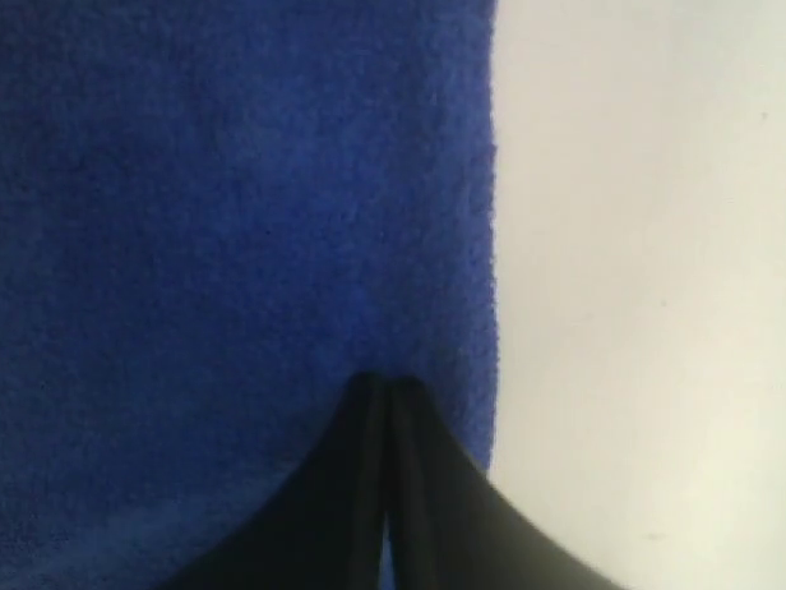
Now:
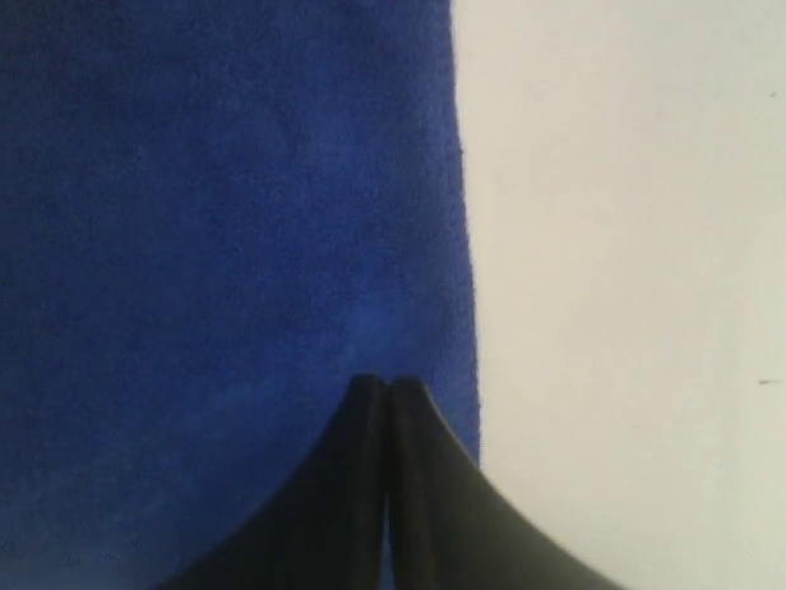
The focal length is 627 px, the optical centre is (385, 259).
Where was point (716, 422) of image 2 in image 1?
[781, 491]
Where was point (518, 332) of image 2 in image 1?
[535, 389]
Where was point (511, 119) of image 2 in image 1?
[561, 55]
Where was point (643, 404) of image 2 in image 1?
[694, 475]
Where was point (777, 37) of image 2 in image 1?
out of view
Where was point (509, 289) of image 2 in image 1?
[529, 329]
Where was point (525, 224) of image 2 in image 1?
[563, 231]
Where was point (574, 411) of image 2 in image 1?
[601, 489]
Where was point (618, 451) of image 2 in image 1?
[650, 533]
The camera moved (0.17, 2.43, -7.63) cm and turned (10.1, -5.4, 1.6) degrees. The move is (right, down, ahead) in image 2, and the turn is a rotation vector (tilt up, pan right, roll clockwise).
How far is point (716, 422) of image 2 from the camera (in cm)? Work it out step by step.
Match in image 1: (781, 491)
Lens distortion: small
With the camera's turn undone = (781, 491) rotated by (-10.1, 5.4, -1.6) degrees = (920, 636)
Shift in y = 636 - 422 = 214 px
Pixels from centre = 636 - 259 = 377 px
Depth = (focal length · move down - pixels from centre · move ahead) / shift = (627 · 2.43 - 377 · (-7.63)) / 214 = (1523.61 - (-2876.51)) / 214 = 4400.12 / 214 = 20.6 cm
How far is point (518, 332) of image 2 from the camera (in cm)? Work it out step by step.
Match in image 1: (535, 389)
Lens distortion: small
With the camera's turn undone = (535, 389) rotated by (-10.1, 5.4, -1.6) degrees = (615, 510)
Shift in y = 510 - 332 = 178 px
Pixels from centre = 510 - 259 = 251 px
Depth = (focal length · move down - pixels from centre · move ahead) / shift = (627 · 2.43 - 251 · (-7.63)) / 178 = (1523.61 - (-1915.13)) / 178 = 3438.74 / 178 = 19.3 cm
